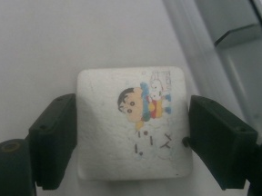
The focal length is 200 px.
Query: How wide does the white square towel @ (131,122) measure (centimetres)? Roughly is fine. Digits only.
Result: 5
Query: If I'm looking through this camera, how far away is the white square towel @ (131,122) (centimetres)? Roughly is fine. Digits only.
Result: 9
